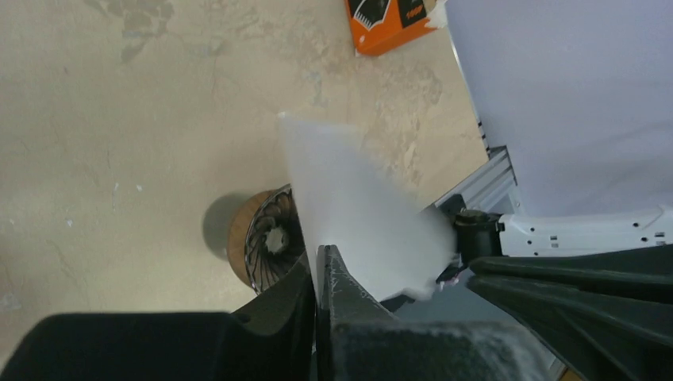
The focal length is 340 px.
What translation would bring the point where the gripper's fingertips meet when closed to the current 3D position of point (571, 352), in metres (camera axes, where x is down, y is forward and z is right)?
(0.051, 0.014, 0.118)

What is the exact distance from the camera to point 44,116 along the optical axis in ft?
1.10

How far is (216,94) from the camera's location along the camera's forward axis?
43.0 cm

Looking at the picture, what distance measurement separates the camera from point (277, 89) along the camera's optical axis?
0.48 metres

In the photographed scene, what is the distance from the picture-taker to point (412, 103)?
62.2 cm

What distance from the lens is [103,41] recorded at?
0.37 metres

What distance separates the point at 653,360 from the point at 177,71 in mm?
473

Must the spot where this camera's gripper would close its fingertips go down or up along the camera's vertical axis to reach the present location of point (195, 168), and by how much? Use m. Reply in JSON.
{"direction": "up", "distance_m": 0.056}

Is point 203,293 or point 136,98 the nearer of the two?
point 136,98

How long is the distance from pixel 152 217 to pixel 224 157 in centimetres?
10.9

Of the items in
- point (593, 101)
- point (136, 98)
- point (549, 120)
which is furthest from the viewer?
point (549, 120)

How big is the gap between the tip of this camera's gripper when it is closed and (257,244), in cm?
17.2

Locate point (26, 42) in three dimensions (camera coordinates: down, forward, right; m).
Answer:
(-0.148, 0.332, -0.309)

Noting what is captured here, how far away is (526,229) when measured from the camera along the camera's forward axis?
1.535ft

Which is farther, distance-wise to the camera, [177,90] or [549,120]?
[549,120]

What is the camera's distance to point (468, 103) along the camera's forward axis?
0.71 m

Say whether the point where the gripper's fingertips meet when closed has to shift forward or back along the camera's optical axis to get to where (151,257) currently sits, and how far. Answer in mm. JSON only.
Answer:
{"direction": "forward", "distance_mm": 236}

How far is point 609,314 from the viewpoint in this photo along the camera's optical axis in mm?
134

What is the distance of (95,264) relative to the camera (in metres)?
0.35

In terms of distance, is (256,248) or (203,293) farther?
(203,293)

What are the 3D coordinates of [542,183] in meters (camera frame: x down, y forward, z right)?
(-0.022, 0.739, 0.438)

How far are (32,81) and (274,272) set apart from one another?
30.5 centimetres

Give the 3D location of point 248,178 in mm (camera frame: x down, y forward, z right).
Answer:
(-21, 449, -123)

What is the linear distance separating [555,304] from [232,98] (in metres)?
0.41

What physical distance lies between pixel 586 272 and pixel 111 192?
16.49 inches

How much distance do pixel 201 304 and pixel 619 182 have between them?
736mm

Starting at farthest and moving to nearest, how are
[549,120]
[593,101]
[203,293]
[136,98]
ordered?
[549,120] > [593,101] > [203,293] > [136,98]
